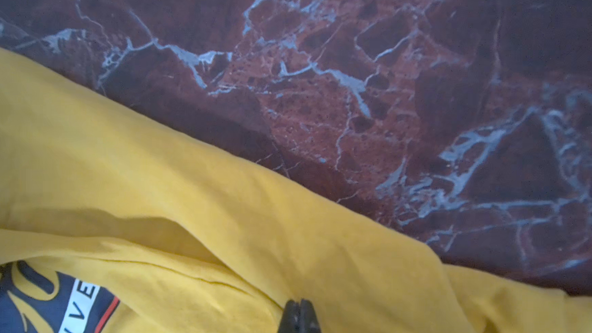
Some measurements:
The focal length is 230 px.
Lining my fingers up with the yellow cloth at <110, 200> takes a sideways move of 0.102m left.
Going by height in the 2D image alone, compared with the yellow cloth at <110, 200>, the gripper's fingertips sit lower.
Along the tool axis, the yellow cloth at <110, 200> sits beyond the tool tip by 0.049m.
